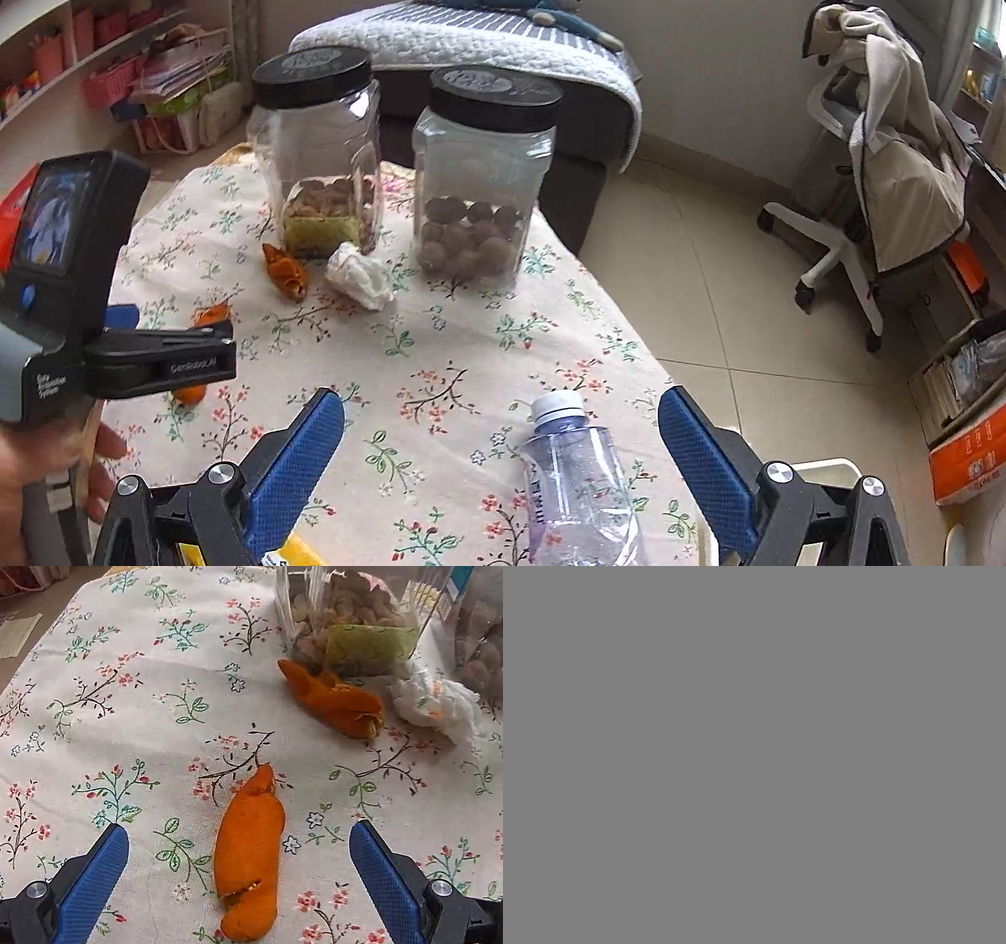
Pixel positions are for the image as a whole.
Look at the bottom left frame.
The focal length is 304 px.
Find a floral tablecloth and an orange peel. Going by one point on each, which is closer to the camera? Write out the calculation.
Floral tablecloth: at (128, 716), depth ≈ 18.7 cm
Orange peel: at (250, 861), depth ≈ 12.8 cm
Depths: 12.8 < 18.7
Closer: orange peel
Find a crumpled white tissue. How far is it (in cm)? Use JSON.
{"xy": [437, 706], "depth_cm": 14.2}
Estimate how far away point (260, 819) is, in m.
0.14
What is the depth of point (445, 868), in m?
0.13
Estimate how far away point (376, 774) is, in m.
0.16
